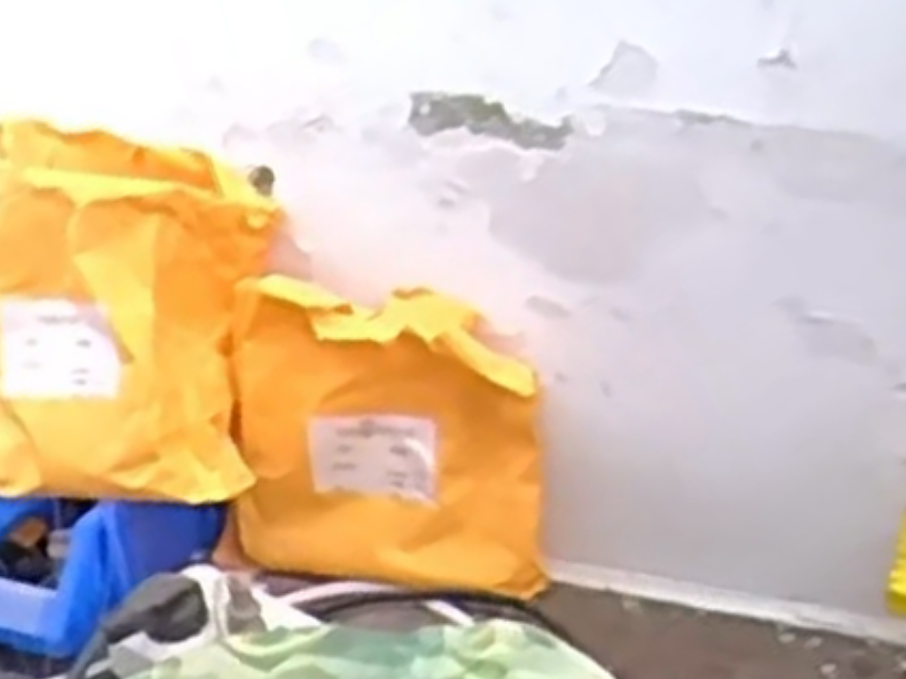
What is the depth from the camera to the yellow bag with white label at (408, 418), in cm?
80.5
